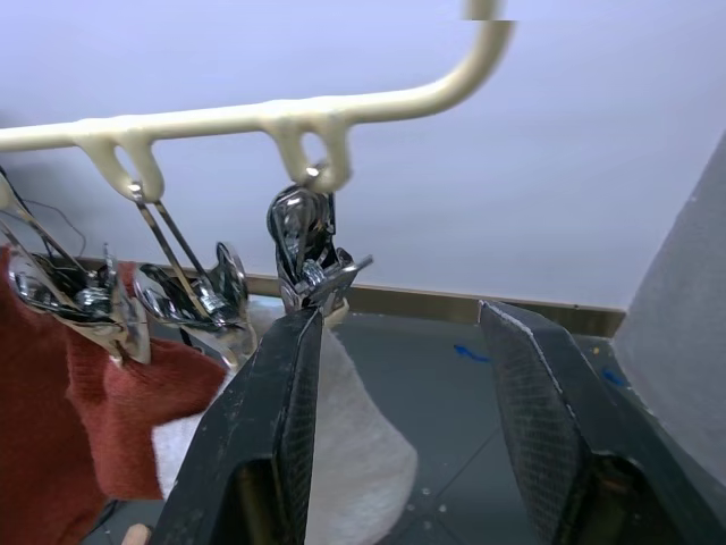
what depth is the end clip at x=307, y=256 at
=> 12.5 centimeters.
Depth reading at the spot at x=213, y=422?
=> 6.6 centimeters.
How far off is the spot at x=667, y=324 from whoever took this picture?
=> 83.8 centimeters.
The spot at x=213, y=422 to the end clip at x=307, y=256, how far?
=> 6.5 centimeters.
between the spot at x=138, y=161 and the spot at x=703, y=308 which is further from camera
=> The spot at x=703, y=308.
whether the spot at x=550, y=426 is farther from the viewer than the spot at x=236, y=268
Return a boolean.
=> False
